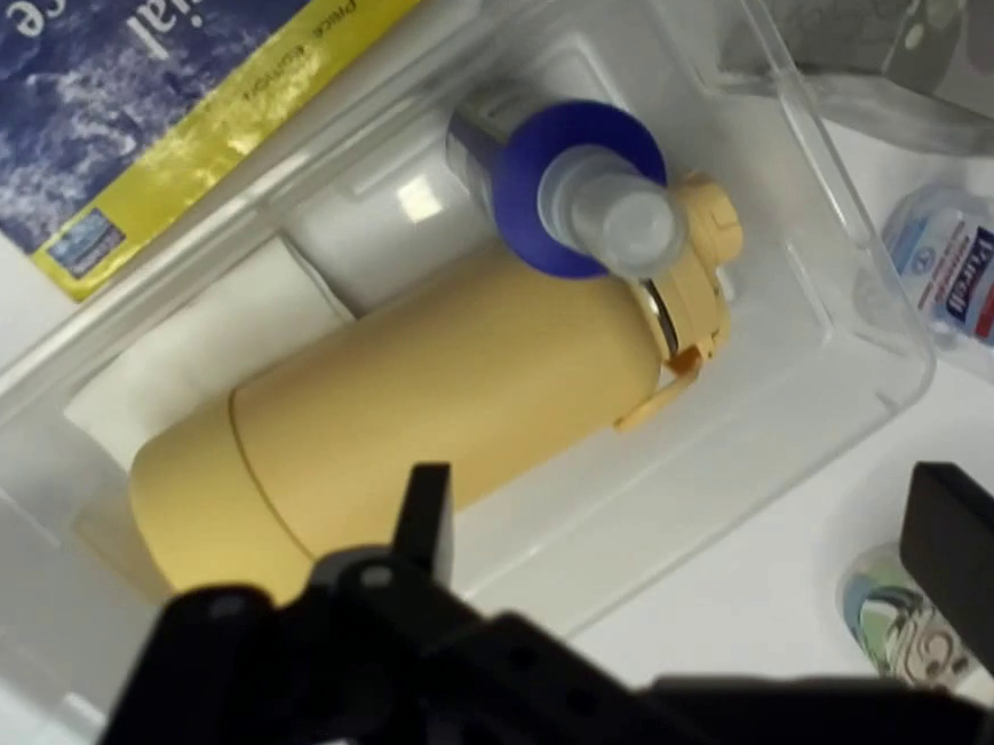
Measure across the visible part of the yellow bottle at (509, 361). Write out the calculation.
Actual span ≈ 25.7 cm
Endpoints: (147, 545), (741, 245)
Span in the image = √((741 - 147)² + (545 - 245)²) = 665 px
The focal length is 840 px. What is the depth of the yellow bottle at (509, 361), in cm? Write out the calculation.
Depth = focal length · actual span / span in the image = 840 · 25.7 / 665 = 32.5 cm
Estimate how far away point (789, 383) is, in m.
0.39
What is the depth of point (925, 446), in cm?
44.7
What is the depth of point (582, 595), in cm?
35.2
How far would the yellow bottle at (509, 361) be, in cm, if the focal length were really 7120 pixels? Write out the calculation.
Depth = focal length · actual span / span in the image = 7120 · 25.7 / 665 = 275.2 cm
